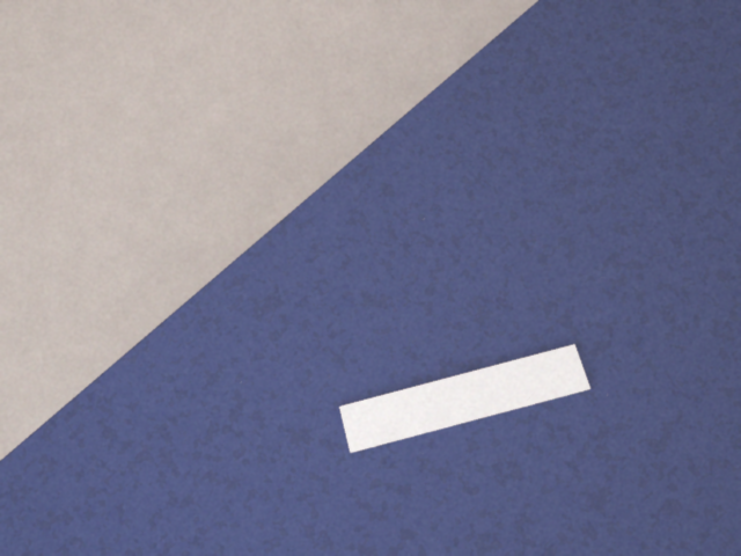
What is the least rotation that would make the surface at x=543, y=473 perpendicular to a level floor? 90°.
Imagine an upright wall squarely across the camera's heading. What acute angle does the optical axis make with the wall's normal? 72°.
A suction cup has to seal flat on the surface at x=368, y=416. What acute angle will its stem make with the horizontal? 90°.
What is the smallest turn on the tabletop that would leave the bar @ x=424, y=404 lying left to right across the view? 14°.
